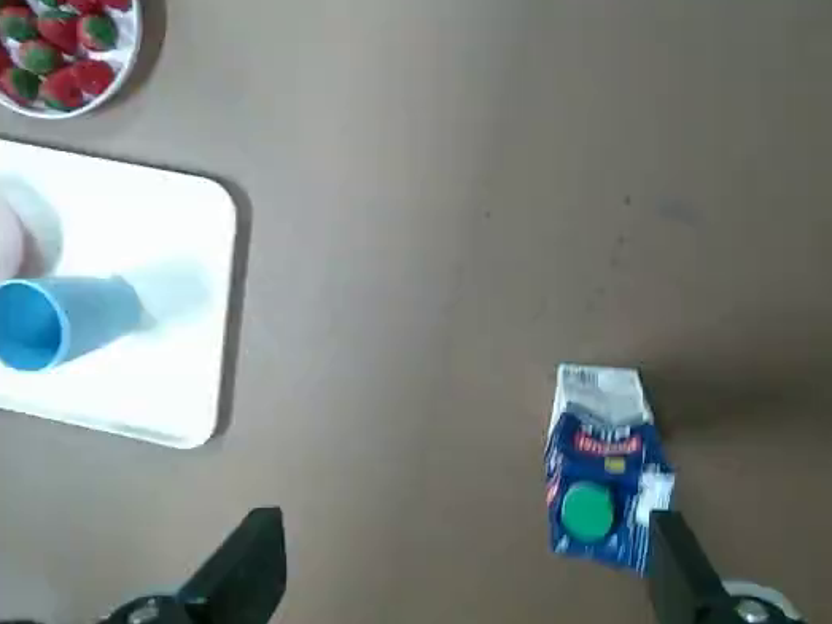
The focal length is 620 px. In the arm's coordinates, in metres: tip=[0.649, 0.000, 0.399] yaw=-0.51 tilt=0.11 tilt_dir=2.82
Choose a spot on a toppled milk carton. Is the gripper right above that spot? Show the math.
Toppled milk carton: at (610, 476)
Where the gripper would land: (546, 300)
Error right in the picture ≈ 0.048 m
Error up in the picture ≈ -0.088 m
Picture right, in the arm's axes = (cos(yaw), sin(yaw)) = (cos(-0.51), sin(-0.51)) = (0.873, -0.488)
Picture up, in the arm's axes = (-sin(yaw), cos(yaw)) = (0.488, 0.873)
Move = error right × picture right + error up × picture up = 0.048 × (0.873, -0.488) + (-0.088) × (0.488, 0.873) = (-0.001, -0.100) m
New position = tip + move = (0.649, 0.000) + (-0.001, -0.100) = (0.648, -0.100) m
Length of the move = √((-0.001)² + (-0.100)²) = 0.100 m
Lined up (within 0.02 m)? 0.100 ≥ 0.02, so no
